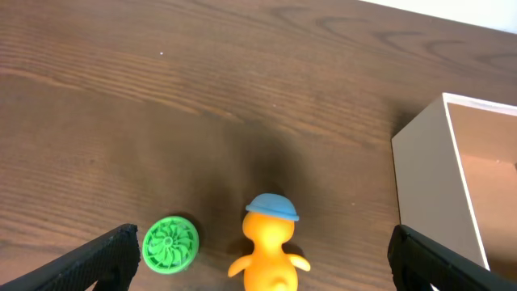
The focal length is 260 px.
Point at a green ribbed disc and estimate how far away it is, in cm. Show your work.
Pixel: (171, 241)
Edges: (170, 217), (170, 273)
Span in the image = 273 − 217 = 56 px
True span ≈ 5.1 cm
Distance = focal length × true span ÷ span in the image = 260 × 5.1 ÷ 56 = 23.7 cm
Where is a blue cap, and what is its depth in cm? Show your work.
Pixel: (270, 204)
Edges: (253, 200), (295, 210)
Span in the image = √((295 − 253)² + (210 − 200)²) = 43 px
True span ≈ 4.3 cm
Distance = focal length × true span ÷ span in the image = 260 × 4.3 ÷ 43 = 26.0 cm
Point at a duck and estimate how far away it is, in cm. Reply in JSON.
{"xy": [268, 266], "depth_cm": 23.1}
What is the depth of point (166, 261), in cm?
24.0
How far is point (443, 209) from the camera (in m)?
0.249
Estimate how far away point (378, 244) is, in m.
0.296
